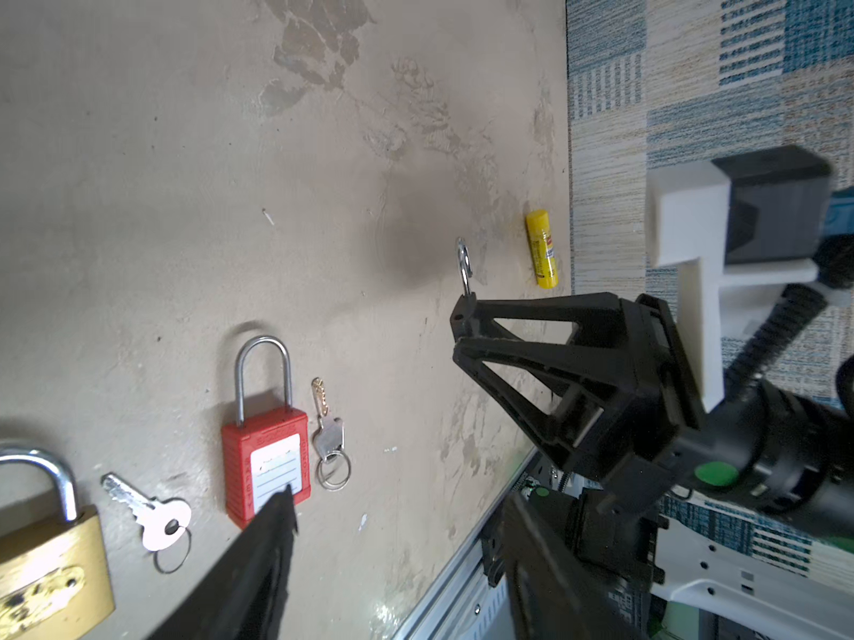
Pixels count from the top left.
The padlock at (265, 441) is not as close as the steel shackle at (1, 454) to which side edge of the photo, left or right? left
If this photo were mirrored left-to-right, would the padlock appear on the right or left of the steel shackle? left
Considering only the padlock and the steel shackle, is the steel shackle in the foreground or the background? the foreground
